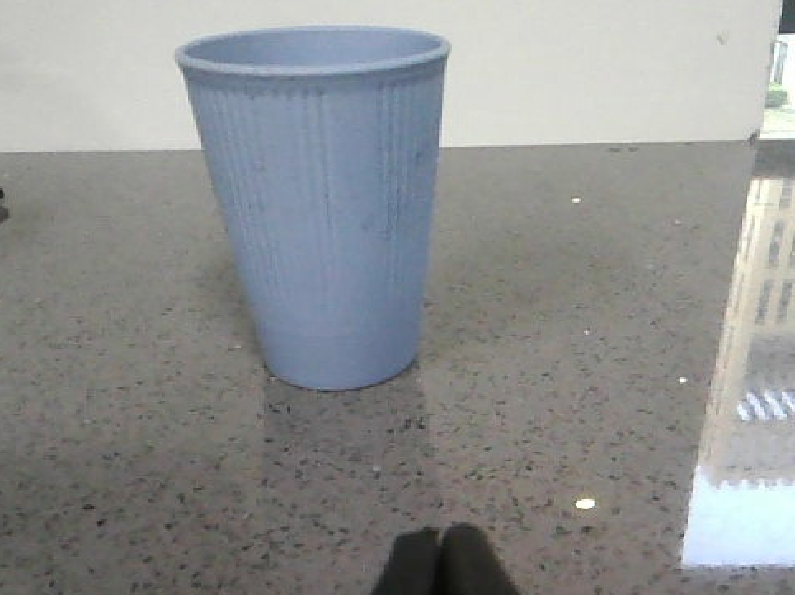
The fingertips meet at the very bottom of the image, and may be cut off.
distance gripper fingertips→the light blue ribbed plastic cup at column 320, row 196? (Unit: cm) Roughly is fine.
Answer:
About 15 centimetres straight-line.
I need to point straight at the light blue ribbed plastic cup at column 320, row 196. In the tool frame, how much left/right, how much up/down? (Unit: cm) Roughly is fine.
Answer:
Shift 3 centimetres to the left and 4 centimetres up.
